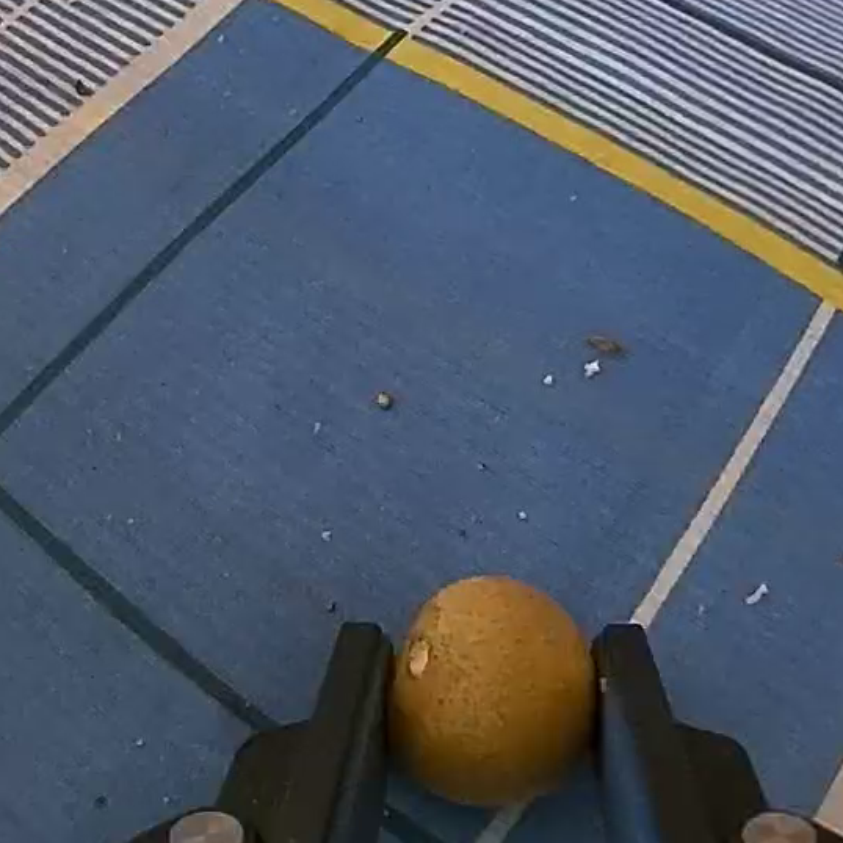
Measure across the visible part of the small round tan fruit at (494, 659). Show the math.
True size ≈ 2.8 cm
Edges: (481, 804), (503, 576)
Size in pixels = √((503 - 481)² + (804 - 576)²) = 229 px
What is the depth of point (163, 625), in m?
0.125
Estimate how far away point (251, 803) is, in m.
0.084
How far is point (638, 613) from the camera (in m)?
0.130
